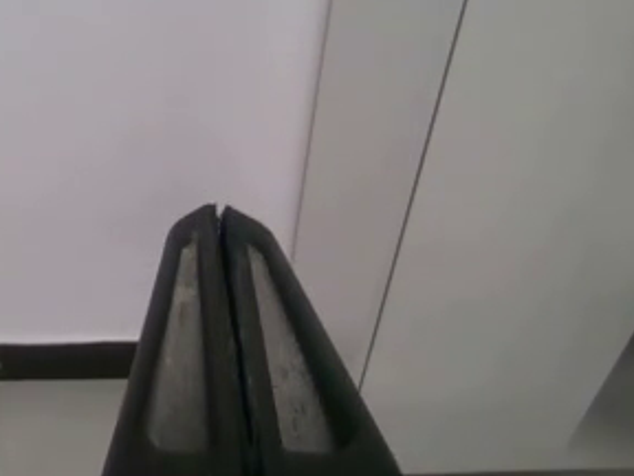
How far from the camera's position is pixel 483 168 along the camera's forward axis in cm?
46.6

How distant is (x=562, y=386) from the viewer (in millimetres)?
631

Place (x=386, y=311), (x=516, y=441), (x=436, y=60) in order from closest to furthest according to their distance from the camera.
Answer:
(x=436, y=60) < (x=386, y=311) < (x=516, y=441)

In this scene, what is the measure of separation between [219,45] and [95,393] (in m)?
0.421

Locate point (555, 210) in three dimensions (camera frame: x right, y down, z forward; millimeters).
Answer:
(150, -17, 504)

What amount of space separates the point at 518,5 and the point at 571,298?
24.1cm

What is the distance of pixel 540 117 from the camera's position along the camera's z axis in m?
0.454

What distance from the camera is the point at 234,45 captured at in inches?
24.55

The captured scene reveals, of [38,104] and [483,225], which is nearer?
[483,225]

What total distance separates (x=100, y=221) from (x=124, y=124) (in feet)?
0.358

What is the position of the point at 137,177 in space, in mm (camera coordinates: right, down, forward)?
(-175, -59, 671)

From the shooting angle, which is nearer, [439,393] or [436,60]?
[436,60]

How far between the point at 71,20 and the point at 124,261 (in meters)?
0.257

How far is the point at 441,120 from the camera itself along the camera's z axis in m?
0.434

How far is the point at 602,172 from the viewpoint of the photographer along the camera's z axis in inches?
19.38

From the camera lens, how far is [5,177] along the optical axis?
0.634m

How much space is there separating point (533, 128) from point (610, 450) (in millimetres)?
422

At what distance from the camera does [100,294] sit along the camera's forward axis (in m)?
0.741

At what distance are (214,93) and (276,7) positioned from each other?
9.1cm

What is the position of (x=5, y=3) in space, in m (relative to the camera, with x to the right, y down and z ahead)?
(-0.255, -0.194, 0.549)

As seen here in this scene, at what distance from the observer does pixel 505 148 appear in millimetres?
461

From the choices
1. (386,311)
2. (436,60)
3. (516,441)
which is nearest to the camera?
(436,60)

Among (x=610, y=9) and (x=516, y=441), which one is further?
(x=516, y=441)
